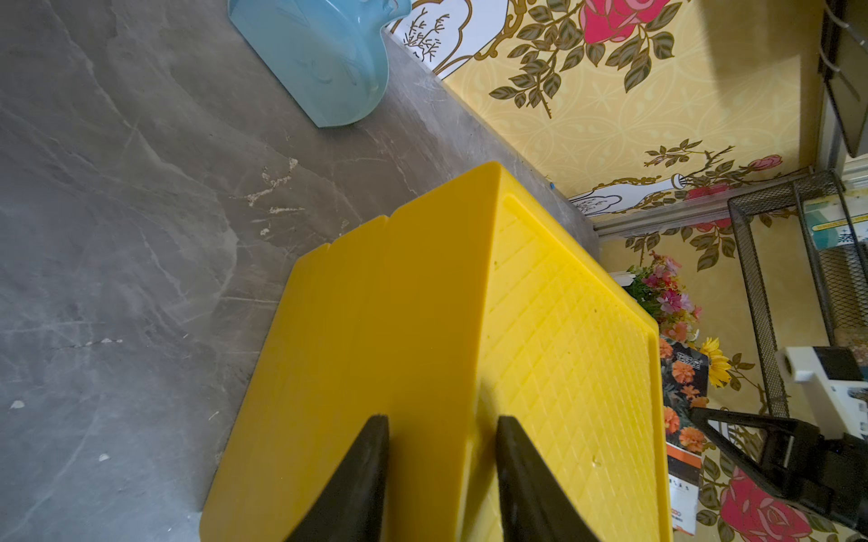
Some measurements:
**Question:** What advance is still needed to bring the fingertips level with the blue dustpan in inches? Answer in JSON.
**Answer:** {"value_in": 12.2}

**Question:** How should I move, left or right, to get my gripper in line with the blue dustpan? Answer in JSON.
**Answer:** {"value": "left"}

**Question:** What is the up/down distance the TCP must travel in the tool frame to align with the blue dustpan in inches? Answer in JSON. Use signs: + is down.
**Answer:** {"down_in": -5.5}

